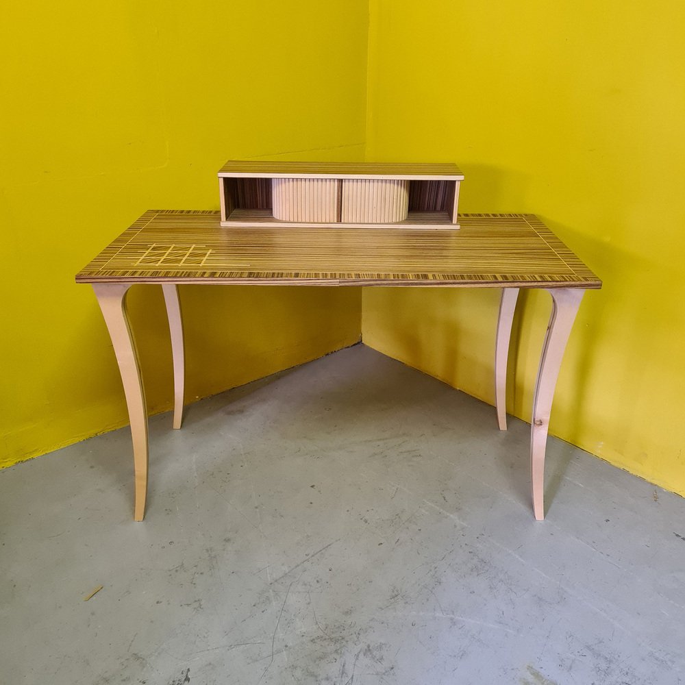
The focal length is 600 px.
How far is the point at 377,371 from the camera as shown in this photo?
2.41 meters

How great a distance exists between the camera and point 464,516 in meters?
1.63

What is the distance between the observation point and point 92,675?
47.6 inches

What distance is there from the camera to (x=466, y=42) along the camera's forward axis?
6.13 ft

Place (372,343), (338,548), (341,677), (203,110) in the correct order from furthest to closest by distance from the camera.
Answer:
(372,343) > (203,110) > (338,548) > (341,677)

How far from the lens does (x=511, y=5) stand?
5.68ft

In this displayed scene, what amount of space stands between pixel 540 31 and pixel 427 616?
157 cm

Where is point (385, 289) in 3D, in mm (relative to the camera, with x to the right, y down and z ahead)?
(177, -220, 2492)

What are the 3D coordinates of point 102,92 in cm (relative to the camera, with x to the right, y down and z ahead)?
(-67, -70, 169)

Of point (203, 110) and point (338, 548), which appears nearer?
point (338, 548)

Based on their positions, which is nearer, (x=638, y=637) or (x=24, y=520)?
(x=638, y=637)

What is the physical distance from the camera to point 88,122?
5.56 ft

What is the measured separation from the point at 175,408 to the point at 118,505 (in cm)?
40

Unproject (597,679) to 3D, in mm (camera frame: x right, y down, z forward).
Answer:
(512, 676, 1206)

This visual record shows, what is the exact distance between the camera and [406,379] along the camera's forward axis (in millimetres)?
2348

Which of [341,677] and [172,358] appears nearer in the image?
[341,677]

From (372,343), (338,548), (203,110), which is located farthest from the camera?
(372,343)

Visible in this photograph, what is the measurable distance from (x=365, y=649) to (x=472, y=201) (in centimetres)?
141

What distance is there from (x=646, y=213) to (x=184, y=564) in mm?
1503

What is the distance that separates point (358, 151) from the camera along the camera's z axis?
2318 millimetres

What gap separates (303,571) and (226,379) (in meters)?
0.97

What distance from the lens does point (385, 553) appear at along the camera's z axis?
1507mm

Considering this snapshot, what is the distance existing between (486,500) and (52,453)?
4.41 ft
